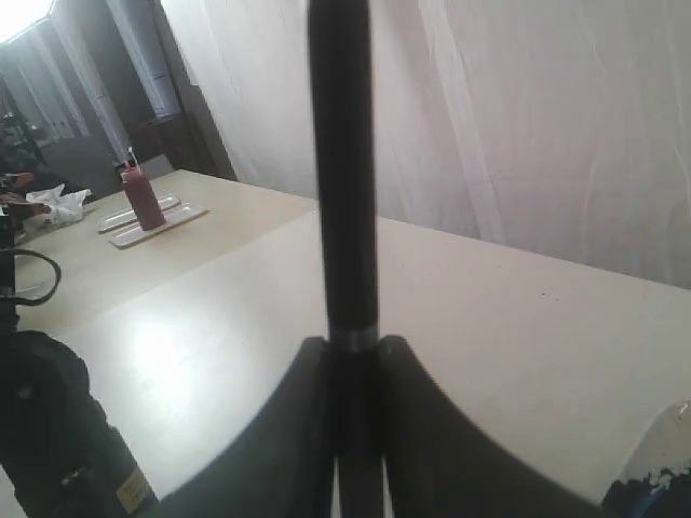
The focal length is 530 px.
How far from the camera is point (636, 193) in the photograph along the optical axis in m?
0.69

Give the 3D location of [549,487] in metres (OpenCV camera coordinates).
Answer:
(0.024, 0.030, 0.064)

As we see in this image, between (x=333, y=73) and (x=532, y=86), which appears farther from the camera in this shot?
(x=532, y=86)

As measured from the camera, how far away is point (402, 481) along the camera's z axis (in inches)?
3.31

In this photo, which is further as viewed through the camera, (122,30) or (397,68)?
(122,30)

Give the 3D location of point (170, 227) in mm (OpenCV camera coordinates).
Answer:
(-503, -25, 1539)

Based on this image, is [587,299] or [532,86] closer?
[587,299]

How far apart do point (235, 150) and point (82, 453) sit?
6.239ft

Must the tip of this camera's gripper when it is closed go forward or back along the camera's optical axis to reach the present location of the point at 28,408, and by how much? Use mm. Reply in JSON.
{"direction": "forward", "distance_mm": 151}

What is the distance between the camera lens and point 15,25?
100.28 inches

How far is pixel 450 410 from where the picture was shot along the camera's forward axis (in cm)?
8.5

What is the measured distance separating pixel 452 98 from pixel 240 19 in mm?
890

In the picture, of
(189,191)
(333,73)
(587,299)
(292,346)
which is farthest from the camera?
(189,191)

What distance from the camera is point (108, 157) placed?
3.26 m

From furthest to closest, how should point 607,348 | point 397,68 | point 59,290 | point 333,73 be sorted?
point 59,290 → point 397,68 → point 607,348 → point 333,73

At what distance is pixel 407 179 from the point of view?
1.14 meters

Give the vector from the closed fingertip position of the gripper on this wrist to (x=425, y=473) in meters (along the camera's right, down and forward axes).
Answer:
(0.009, -0.003, -0.052)

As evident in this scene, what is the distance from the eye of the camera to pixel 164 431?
2.030 ft

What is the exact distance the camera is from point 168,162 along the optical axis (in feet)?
10.30

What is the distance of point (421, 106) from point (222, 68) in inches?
42.24

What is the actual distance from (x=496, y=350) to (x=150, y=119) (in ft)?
10.40

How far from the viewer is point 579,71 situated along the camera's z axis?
2.257 feet

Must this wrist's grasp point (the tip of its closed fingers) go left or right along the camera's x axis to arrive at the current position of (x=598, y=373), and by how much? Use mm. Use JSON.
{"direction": "right", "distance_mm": 236}

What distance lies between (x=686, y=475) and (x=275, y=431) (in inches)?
16.13

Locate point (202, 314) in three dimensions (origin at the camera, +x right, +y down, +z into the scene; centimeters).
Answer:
(-23.9, 13.3, 89.8)

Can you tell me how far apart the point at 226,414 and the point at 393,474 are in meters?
0.56

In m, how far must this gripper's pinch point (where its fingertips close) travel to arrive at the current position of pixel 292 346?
0.61
